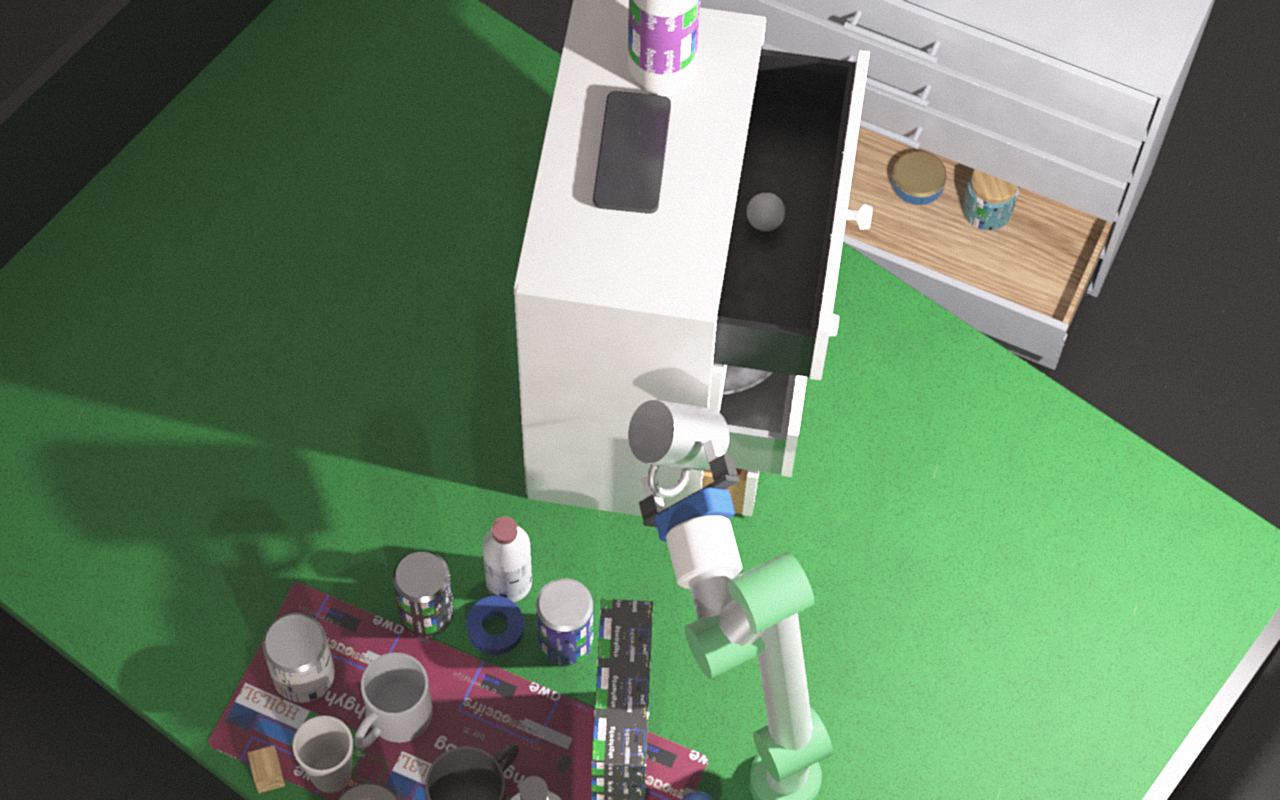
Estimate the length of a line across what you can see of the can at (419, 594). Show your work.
Physical size ~ 6.3 cm
Edges: (396, 598), (450, 589)
Size in the image = sqrt((450 - 396)**2 + (598 - 589)**2) = 55 px
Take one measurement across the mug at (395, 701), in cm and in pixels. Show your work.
Physical size ~ 10.2 cm
Edges: (391, 740), (402, 653)
Size in the image = sqrt((402 - 391)**2 + (740 - 653)**2) = 88 px
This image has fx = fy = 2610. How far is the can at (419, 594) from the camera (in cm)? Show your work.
Distance from the camera = focal length * physical size / size in the image = 2610 * 6.3 / 55 = 299.0 cm
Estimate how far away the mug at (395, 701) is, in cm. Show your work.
Distance from the camera = focal length * physical size / size in the image = 2610 * 10.2 / 88 = 302.5 cm
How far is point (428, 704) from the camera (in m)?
3.05
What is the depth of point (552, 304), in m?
2.76
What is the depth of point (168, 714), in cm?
309.5
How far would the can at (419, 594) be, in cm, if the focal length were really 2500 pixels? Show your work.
Distance from the camera = focal length * physical size / size in the image = 2500 * 6.3 / 55 = 286.4 cm
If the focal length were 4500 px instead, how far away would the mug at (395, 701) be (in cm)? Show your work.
Distance from the camera = focal length * physical size / size in the image = 4500 * 10.2 / 88 = 521.6 cm
